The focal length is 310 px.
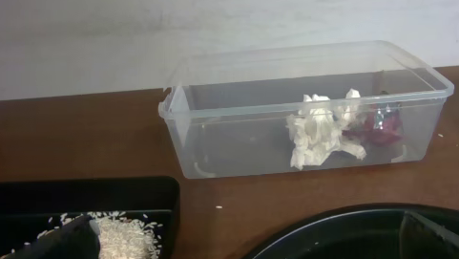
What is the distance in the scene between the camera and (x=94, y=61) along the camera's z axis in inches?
23.70

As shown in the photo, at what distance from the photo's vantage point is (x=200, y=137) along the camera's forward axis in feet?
1.08

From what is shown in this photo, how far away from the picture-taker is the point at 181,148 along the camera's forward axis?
343 mm

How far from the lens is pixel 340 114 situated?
0.32 meters

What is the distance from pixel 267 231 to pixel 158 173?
0.17 m

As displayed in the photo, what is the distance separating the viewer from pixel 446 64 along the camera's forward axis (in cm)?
58.0

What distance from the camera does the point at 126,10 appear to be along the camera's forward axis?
0.55 m

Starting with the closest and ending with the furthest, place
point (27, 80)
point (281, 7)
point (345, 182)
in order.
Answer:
1. point (345, 182)
2. point (281, 7)
3. point (27, 80)

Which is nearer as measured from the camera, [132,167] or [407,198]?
[407,198]

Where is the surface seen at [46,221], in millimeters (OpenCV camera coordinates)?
(-191, 96, 338)

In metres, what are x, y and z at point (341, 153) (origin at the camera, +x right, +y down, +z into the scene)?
(0.129, 0.028, 0.351)

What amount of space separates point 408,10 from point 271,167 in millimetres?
415

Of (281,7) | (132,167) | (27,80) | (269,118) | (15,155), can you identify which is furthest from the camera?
(27,80)

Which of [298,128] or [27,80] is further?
[27,80]

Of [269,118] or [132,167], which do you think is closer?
[269,118]

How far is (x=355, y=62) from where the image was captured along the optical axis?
46.8cm

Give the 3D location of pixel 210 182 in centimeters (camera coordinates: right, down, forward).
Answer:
(-2.2, 6.2, 37.3)

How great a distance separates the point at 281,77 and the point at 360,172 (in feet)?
0.67

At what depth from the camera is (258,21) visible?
555 millimetres

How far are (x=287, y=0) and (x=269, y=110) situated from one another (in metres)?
0.31

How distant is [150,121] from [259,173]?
232 millimetres

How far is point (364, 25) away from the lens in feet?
1.80

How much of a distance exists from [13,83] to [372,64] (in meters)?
0.67
